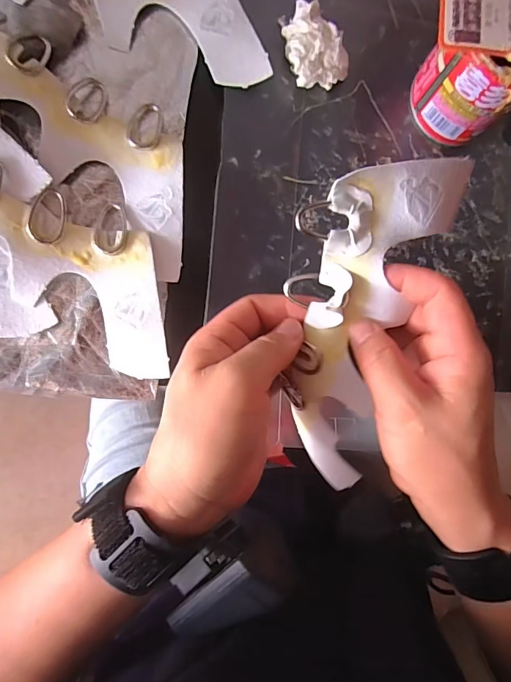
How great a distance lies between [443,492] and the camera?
18.0 centimetres

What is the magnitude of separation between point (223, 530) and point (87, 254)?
187 mm

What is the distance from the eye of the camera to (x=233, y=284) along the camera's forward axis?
0.914 feet

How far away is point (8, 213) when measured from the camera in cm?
25.9

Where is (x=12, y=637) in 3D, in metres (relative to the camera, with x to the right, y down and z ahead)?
(-0.110, 0.135, 0.182)

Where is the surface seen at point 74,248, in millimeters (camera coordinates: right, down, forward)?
(-113, -56, 271)

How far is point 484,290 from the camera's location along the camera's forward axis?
0.986 feet

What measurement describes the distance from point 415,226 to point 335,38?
152 mm

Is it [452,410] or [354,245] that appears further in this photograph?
[354,245]

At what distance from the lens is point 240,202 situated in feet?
0.938

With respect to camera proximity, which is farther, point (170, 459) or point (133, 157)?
point (133, 157)

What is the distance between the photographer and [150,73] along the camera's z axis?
294 mm

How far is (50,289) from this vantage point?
270 millimetres

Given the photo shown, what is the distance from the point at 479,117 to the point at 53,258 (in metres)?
0.286

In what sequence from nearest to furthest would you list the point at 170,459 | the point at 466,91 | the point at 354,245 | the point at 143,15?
the point at 170,459
the point at 354,245
the point at 466,91
the point at 143,15

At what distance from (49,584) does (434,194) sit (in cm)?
26.4

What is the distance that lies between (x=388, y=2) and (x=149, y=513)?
1.218 ft

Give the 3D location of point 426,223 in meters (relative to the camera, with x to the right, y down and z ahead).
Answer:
(0.090, -0.061, 0.218)

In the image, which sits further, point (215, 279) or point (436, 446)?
point (215, 279)

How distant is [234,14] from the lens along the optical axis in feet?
0.942

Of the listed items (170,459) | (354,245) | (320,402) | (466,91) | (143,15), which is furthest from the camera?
(143,15)

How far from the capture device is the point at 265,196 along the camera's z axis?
0.954 feet

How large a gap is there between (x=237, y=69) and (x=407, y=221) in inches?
6.22
